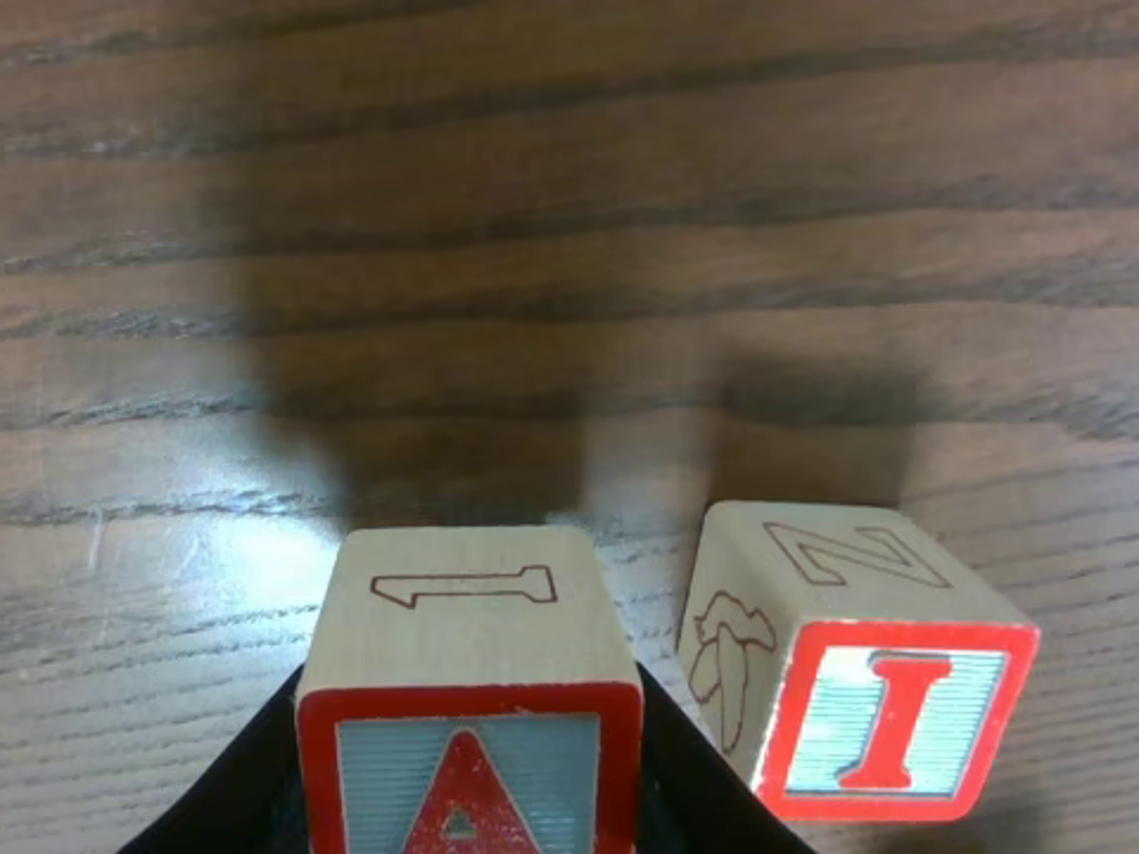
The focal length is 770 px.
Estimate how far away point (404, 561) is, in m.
0.089
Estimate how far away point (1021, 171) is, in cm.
9.8
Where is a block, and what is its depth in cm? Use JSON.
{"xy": [853, 648], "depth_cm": 8.6}
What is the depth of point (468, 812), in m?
0.072
